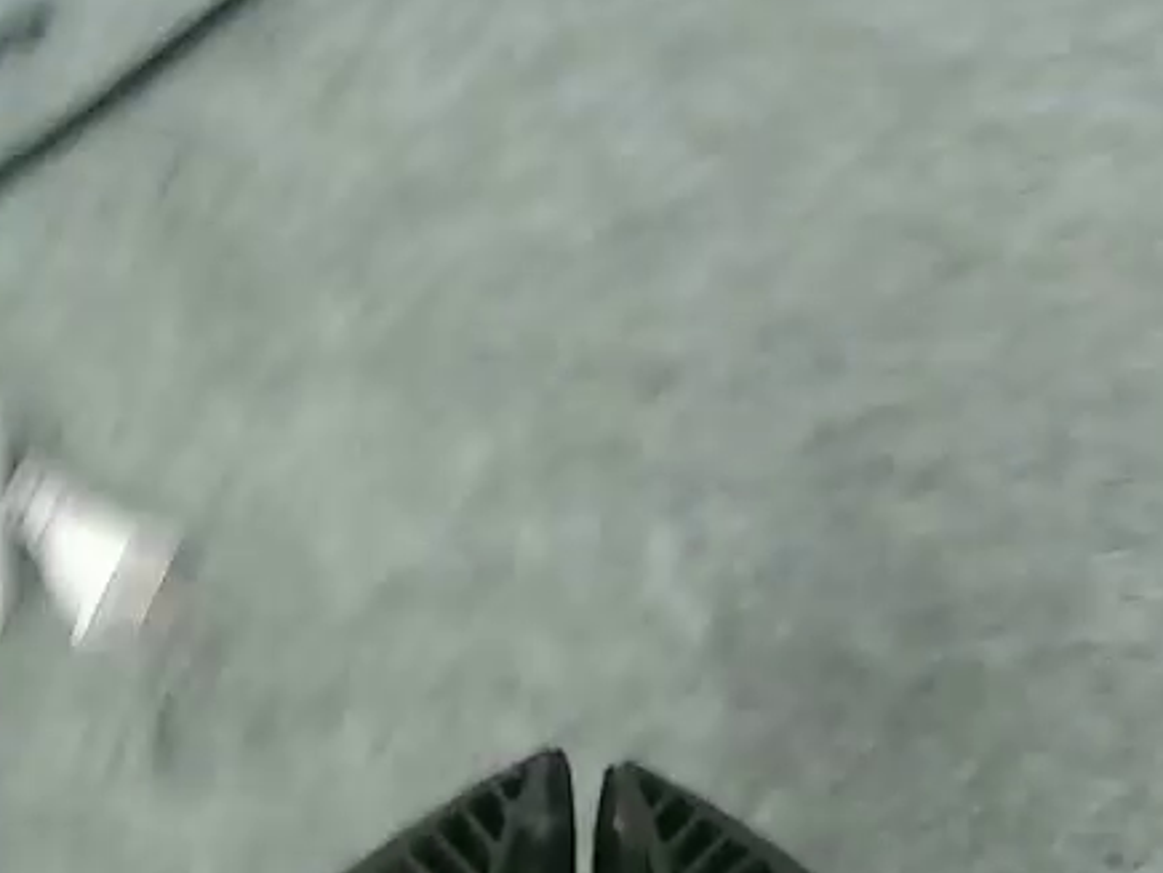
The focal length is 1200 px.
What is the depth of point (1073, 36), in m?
0.339
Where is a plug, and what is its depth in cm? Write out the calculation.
Location: (105, 556)
Endpoints: (12, 527), (162, 609)
Span in the image = √((162 − 12)² + (609 − 527)²) = 171 px
True span ≈ 3.5 cm
Depth = focal length × true span ÷ span in the image = 1200 × 3.5 ÷ 171 = 24.6 cm
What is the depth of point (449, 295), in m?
0.292
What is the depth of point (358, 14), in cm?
30.8
